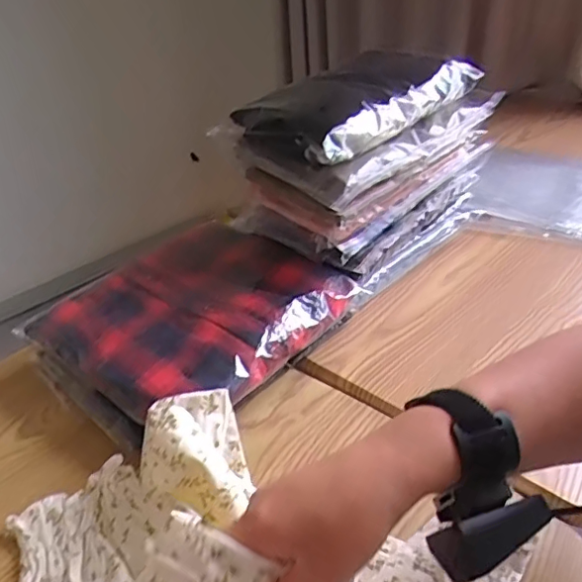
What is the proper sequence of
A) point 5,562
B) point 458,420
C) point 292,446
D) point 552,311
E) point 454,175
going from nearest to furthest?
point 458,420
point 5,562
point 292,446
point 552,311
point 454,175

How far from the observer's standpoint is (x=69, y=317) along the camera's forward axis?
22.39 inches

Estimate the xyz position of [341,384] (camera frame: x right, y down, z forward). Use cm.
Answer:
(5.2, 9.5, 55.7)

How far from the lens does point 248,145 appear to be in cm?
61.3

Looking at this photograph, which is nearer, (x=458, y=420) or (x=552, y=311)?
(x=458, y=420)

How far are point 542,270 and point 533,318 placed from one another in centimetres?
13.1

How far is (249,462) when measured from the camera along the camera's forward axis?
47.9 cm

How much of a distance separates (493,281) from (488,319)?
107 millimetres

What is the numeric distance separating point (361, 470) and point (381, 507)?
2.0 cm

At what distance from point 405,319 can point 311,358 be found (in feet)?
0.429

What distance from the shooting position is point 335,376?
0.566 metres

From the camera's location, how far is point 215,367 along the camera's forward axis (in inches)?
19.60

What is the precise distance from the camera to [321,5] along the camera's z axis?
1618mm

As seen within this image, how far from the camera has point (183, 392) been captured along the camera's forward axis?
0.461m

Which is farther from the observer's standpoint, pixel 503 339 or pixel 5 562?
pixel 503 339

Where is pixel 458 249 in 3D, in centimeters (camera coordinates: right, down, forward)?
(23.9, -5.8, 78.4)

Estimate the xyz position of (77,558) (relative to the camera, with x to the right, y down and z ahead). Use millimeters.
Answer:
(-154, 194, 398)

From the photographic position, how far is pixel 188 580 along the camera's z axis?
28.3 centimetres

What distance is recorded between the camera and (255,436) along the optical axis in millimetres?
508

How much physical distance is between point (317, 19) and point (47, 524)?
5.212 feet

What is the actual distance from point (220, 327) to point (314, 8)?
140.9 centimetres

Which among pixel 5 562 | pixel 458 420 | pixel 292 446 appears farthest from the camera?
pixel 292 446

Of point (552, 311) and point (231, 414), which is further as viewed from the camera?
point (552, 311)
